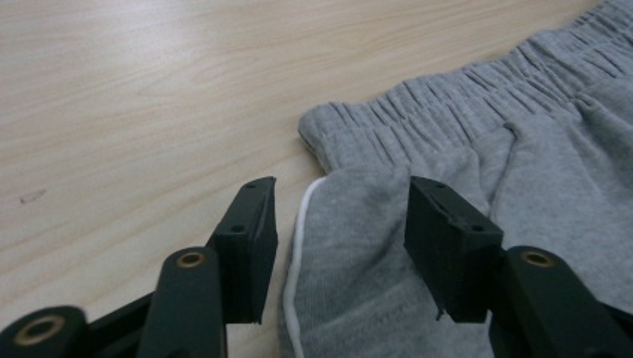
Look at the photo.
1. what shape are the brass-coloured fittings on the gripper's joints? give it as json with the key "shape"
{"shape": "round"}
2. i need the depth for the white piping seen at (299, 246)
9.8 centimeters
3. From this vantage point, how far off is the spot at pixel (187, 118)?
15.1 centimeters
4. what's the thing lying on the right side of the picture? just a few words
a grey garment with an elastic waistband
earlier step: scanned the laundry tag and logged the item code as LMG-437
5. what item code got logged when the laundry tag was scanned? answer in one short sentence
the item code logged was LMG-437.
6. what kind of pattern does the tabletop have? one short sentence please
it has a light wood grain pattern.
